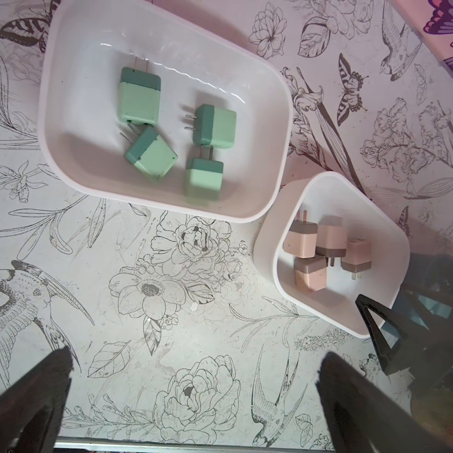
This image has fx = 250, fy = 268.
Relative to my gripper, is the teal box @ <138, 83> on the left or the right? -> Left.
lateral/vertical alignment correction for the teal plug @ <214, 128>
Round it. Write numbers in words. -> Two centimetres right; five centimetres up.
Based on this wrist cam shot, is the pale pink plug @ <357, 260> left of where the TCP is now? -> No.
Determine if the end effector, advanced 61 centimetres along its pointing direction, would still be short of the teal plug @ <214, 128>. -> No.
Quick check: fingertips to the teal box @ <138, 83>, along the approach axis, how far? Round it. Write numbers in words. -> Twenty-three centimetres.
